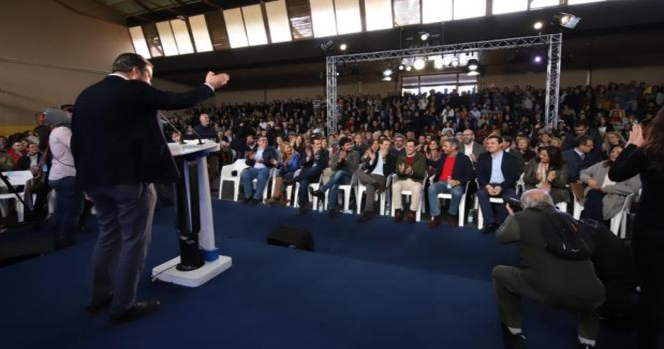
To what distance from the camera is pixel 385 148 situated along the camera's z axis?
472 cm

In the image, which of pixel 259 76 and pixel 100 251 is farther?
pixel 259 76

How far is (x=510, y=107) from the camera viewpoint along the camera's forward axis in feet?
30.9

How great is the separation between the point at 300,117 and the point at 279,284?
34.4ft

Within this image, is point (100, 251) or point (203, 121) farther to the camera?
point (203, 121)

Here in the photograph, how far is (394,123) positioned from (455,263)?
7.61 metres

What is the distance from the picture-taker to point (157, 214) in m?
4.62

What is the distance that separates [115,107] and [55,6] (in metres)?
14.9

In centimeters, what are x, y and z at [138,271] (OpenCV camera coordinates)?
(-96, 48, 171)

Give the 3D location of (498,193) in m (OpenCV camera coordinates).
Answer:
(1.81, 0.21, 3.77)

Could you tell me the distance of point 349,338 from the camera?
1.63m

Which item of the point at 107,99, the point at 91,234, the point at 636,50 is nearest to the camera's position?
the point at 107,99

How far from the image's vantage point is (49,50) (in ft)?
40.1

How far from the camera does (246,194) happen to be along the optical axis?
17.1 feet

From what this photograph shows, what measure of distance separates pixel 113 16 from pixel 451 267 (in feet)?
53.9

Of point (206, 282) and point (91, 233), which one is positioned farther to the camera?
point (91, 233)

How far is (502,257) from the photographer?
9.84ft

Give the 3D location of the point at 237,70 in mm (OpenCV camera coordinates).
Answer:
(-3652, -3993, 13352)

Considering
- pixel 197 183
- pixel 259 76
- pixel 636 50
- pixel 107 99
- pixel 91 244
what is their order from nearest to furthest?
pixel 107 99 → pixel 197 183 → pixel 91 244 → pixel 636 50 → pixel 259 76

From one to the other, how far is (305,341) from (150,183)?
1.07m

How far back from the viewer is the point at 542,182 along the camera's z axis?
12.6ft

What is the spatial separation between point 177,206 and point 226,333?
0.83m

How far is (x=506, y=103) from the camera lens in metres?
9.62
